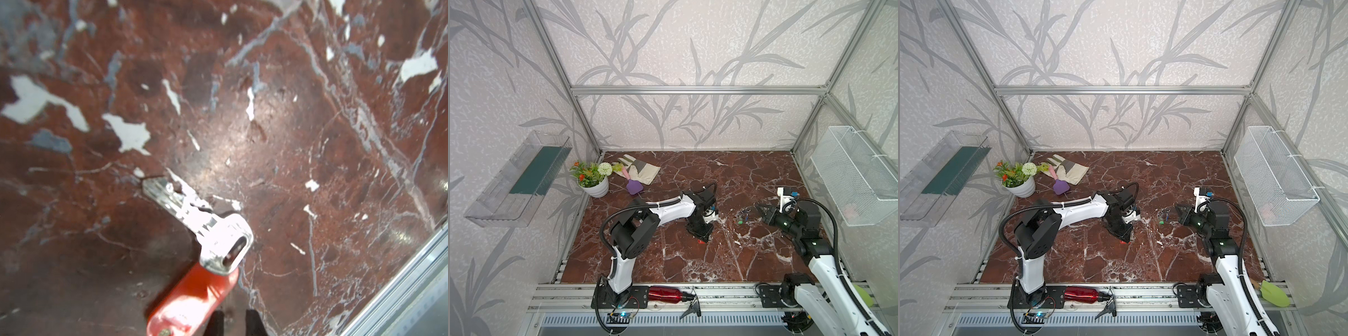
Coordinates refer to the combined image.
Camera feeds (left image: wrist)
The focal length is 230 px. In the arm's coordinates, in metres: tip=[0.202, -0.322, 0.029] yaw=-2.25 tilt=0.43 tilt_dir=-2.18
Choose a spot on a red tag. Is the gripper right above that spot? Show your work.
Red tag: at (185, 308)
Where the gripper would land: (221, 300)
Gap right in the image ≈ -0.016 m
Gap up in the image ≈ 0.001 m
Image right, in the arm's axes = (cos(yaw), sin(yaw)) = (cos(-2.25), sin(-2.25)) = (-0.628, -0.778)
Image up, in the arm's axes = (-sin(yaw), cos(yaw)) = (0.778, -0.628)
Move = gap right × image right + gap up × image up = -0.016 × (-0.628, -0.778) + 0.001 × (0.778, -0.628) = (0.011, 0.012) m
New position = tip + move = (0.202, -0.322) + (0.011, 0.012) = (0.213, -0.310) m
Distance to move = √(0.011² + 0.012²) = 0.016 m
Lined up (within 0.02 m)? 0.016 < 0.02, so yes
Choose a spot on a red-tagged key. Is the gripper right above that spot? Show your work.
Red-tagged key: at (210, 237)
Where the gripper would land: (221, 300)
Gap right in the image ≈ -0.001 m
Gap up in the image ≈ 0.029 m
Image right, in the arm's axes = (cos(yaw), sin(yaw)) = (cos(-2.25), sin(-2.25)) = (-0.628, -0.778)
Image up, in the arm's axes = (-sin(yaw), cos(yaw)) = (0.778, -0.628)
Move = gap right × image right + gap up × image up = -0.001 × (-0.628, -0.778) + 0.029 × (0.778, -0.628) = (0.023, -0.017) m
New position = tip + move = (0.202, -0.322) + (0.023, -0.017) = (0.225, -0.339) m
Distance to move = √(0.023² + (-0.017)²) = 0.029 m
Lined up (within 0.02 m)? 0.029 ≥ 0.02, so no
